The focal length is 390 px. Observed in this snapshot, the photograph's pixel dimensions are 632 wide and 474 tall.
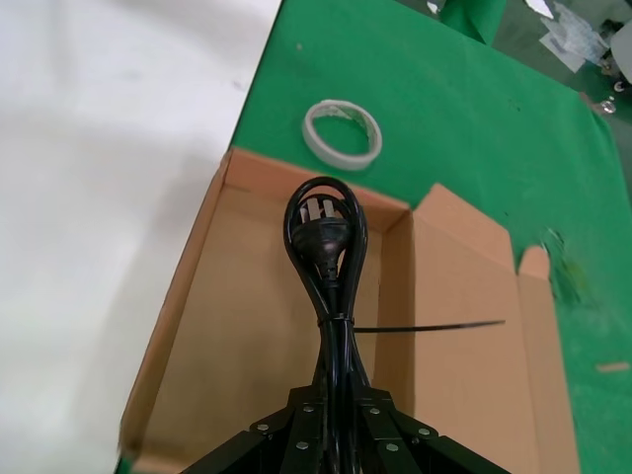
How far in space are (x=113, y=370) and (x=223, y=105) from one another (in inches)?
10.93

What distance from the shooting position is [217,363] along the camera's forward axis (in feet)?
0.980

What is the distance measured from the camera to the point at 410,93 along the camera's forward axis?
534 mm

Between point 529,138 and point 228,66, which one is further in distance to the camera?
point 529,138

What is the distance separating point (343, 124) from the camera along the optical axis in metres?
0.460

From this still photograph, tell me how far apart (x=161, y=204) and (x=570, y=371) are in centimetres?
45.6

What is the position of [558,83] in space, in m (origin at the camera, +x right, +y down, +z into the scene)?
(0.441, -0.286, 0.702)

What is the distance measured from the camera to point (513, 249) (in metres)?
0.471

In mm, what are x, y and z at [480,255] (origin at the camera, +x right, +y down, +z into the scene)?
(173, 17, 411)

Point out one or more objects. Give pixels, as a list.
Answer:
- cord [325, 238]

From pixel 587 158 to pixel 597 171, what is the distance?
0.027 m

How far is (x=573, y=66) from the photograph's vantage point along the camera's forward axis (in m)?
2.541

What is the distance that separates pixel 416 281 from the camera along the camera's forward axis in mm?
336

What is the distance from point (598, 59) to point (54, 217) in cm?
351.3

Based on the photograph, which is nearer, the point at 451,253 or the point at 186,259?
the point at 186,259

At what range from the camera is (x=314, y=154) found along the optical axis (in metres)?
0.424

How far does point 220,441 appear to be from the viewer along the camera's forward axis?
0.277m

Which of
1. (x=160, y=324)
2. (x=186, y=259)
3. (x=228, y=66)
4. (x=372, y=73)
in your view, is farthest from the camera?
(x=372, y=73)
